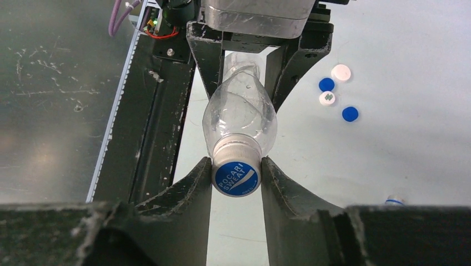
Which would a vertical shutter slit moving right-to-left across the frame expose first, the bottle located at column 239, row 116 or the blue cap located at column 326, row 84?
A: the bottle
B: the blue cap
Answer: B
Sliding the blue cap located at column 326, row 84 straight sideways in the image until it meets the bottle located at column 239, row 116, which direction would it travel: right or left?
A: left
B: right
Answer: A
